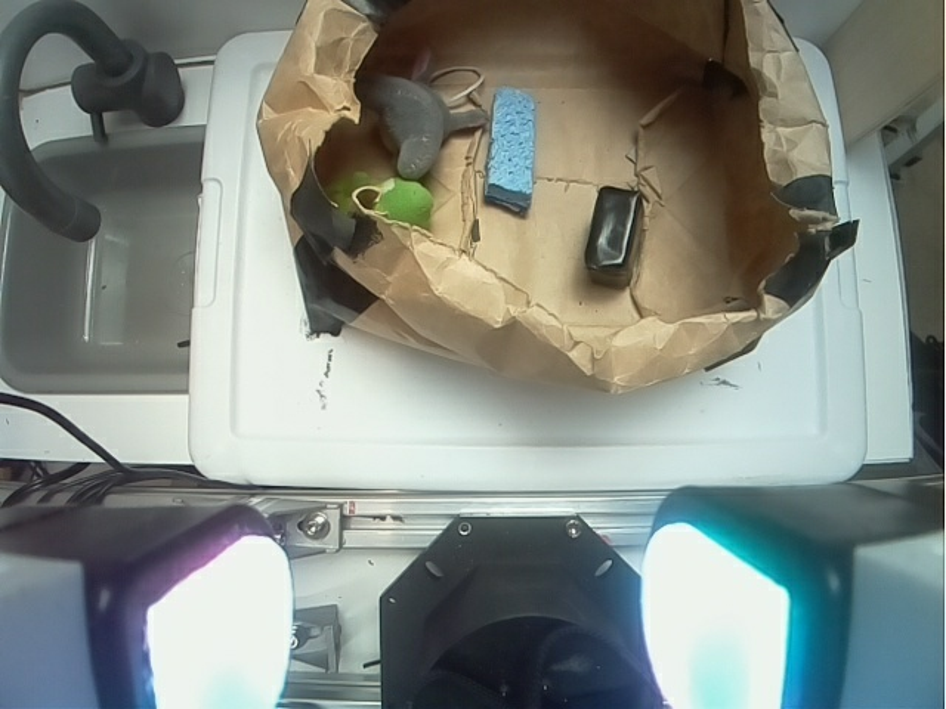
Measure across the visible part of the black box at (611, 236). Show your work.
Physical size ≈ 2.4 cm
Edges: (589, 233), (635, 240)
Size in the image = √((635 - 589)² + (240 - 233)²) = 47 px
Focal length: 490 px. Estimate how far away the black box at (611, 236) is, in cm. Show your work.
Depth = focal length × physical size / size in the image = 490 × 2.4 / 47 = 25.0 cm
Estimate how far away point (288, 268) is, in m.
0.30
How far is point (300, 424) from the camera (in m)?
0.29
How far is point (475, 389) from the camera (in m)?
0.29
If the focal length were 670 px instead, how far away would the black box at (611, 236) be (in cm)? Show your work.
Depth = focal length × physical size / size in the image = 670 × 2.4 / 47 = 34.2 cm
